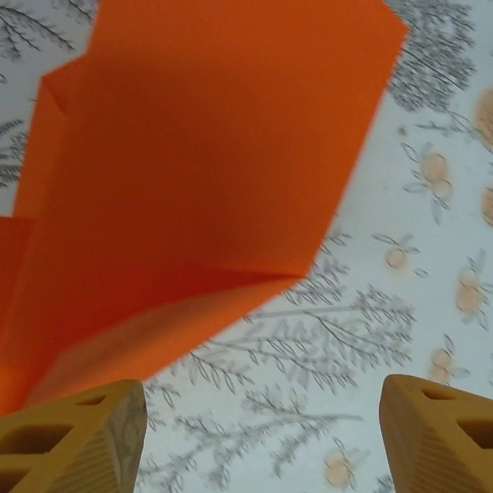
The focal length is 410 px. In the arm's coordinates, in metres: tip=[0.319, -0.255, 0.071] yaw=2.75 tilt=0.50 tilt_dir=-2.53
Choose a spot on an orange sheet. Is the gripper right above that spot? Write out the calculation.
Orange sheet: pixel (193, 149)
Spot straight below the gripper: (217, 337)
Error right in the image ≈ -0.010 m
Error up in the image ≈ 0.064 m
Image right, in the arm's axes = (cos(yaw), sin(yaw)) = (cos(2.75), sin(2.75)) = (-0.924, 0.382)
Image up, in the arm's axes = (-sin(yaw), cos(yaw)) = (-0.382, -0.924)
Move = error right × image right + error up × image up = -0.010 × (-0.924, 0.382) + 0.064 × (-0.382, -0.924) = (-0.015, -0.063) m
New position = tip + move = (0.319, -0.255) + (-0.015, -0.063) = (0.304, -0.318) m
Length of the move = √((-0.015)² + (-0.063)²) = 0.065 m
Lined up (within 0.02 m)? 0.065 ≥ 0.02, so no
